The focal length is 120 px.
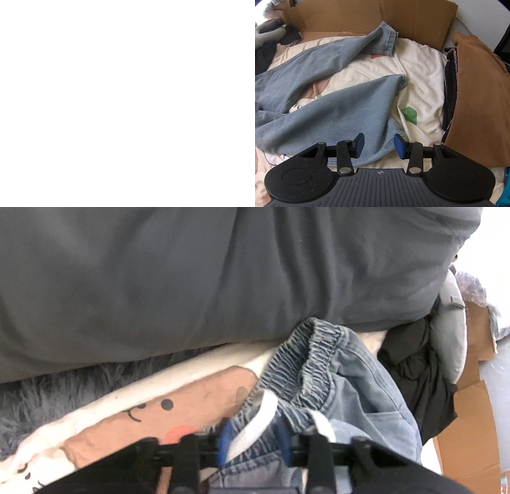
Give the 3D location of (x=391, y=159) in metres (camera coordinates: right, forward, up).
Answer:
(0.020, 0.220, -0.102)

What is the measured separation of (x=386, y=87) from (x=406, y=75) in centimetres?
8.5

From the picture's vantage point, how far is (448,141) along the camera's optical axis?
0.189 m

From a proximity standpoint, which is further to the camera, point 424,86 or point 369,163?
point 424,86

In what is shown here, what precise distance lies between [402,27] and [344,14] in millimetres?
250

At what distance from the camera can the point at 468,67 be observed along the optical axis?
0.173 meters

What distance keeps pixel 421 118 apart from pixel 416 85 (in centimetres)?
9.2

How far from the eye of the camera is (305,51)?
0.350 metres

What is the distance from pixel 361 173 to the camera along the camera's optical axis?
0.055 m

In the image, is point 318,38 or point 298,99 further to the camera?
point 318,38

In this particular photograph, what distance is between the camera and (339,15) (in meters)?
0.361

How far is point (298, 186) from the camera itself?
0.037 metres

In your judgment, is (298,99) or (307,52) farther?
(307,52)

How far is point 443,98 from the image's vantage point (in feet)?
0.866

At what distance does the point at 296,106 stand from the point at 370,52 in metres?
0.275

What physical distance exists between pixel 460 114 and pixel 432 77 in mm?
155

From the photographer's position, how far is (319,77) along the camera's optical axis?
0.980 ft

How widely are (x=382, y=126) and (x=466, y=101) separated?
0.545ft

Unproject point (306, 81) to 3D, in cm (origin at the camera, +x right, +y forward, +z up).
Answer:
(-21.2, 28.0, 7.8)

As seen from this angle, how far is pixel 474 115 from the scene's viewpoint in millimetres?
166

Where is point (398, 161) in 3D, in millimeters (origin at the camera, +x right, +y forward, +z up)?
(34, 216, -106)

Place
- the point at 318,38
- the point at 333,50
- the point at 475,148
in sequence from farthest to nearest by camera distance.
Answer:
1. the point at 318,38
2. the point at 333,50
3. the point at 475,148

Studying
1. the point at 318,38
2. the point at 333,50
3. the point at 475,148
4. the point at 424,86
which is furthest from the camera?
the point at 318,38
